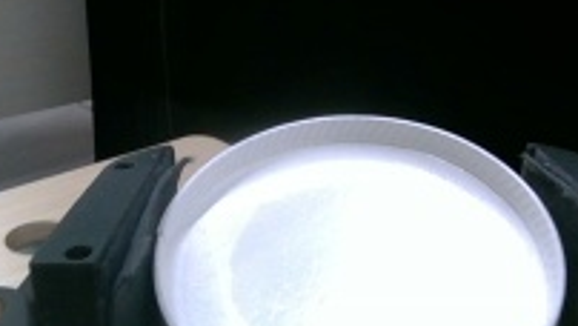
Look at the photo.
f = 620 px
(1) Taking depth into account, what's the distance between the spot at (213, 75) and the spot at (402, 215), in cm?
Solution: The distance of the spot at (213, 75) from the spot at (402, 215) is about 143.3 cm.
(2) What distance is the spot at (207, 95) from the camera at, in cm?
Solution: The range from the camera to the spot at (207, 95) is 152.3 cm.
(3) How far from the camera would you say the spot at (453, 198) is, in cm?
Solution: In this image, the depth of the spot at (453, 198) is roughly 9.3 cm.
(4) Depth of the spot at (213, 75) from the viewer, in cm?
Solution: The range from the camera to the spot at (213, 75) is 149.4 cm.
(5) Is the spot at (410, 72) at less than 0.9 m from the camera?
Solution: No.
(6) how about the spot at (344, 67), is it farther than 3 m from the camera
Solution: No.
